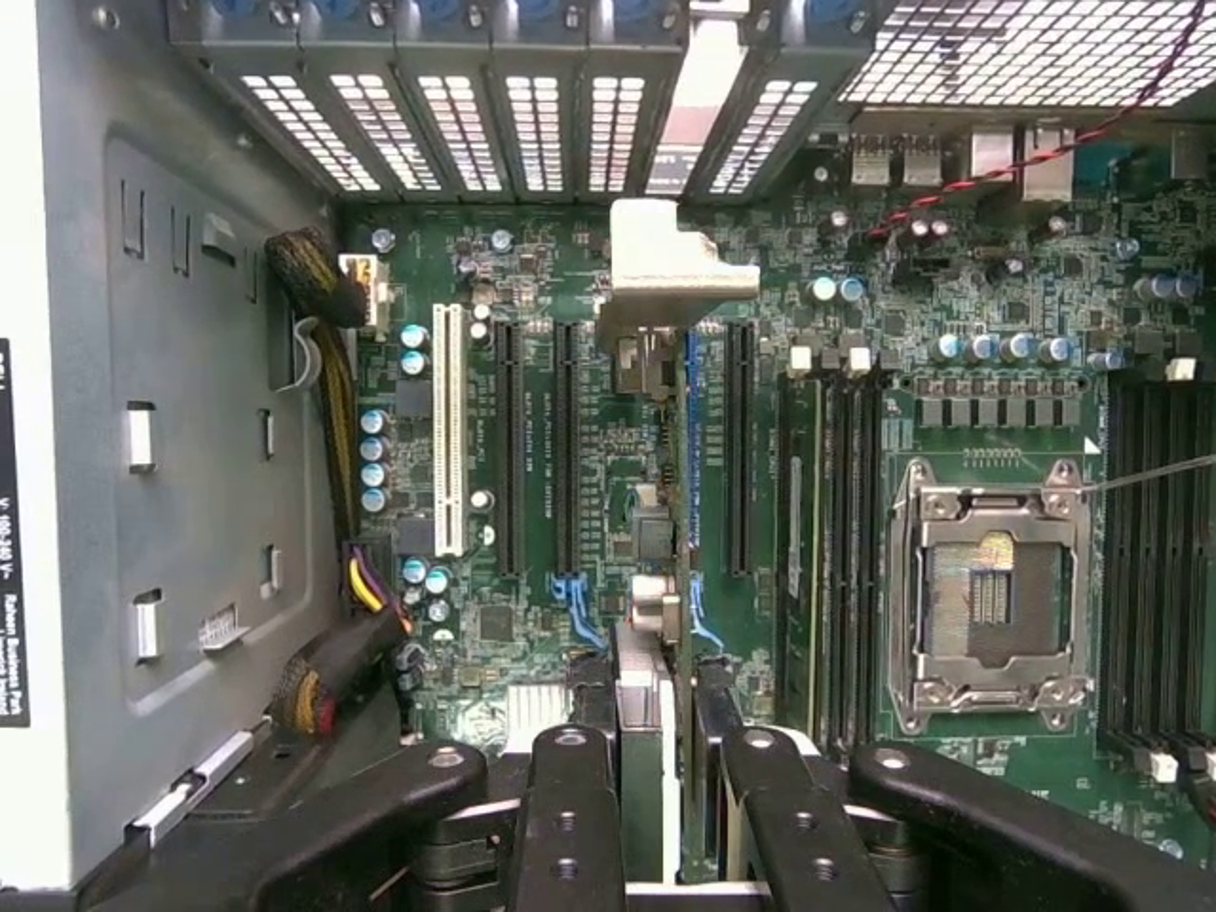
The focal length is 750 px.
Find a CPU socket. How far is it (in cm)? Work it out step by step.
Position in the image: (990, 561)
Endpoints: (987, 484), (990, 710)
Apparent size = sqrt((990 - 987)^2 + (710 - 484)^2) = 226 px
Physical size: about 8.4 cm
Distance from the camera = focal length * physical size / apparent size = 750 * 8.4 / 226 = 27.9 cm
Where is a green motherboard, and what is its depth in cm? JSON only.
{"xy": [804, 455], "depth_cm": 26.0}
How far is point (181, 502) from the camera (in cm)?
16.3
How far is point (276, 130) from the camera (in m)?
0.20
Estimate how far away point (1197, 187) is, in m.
0.27
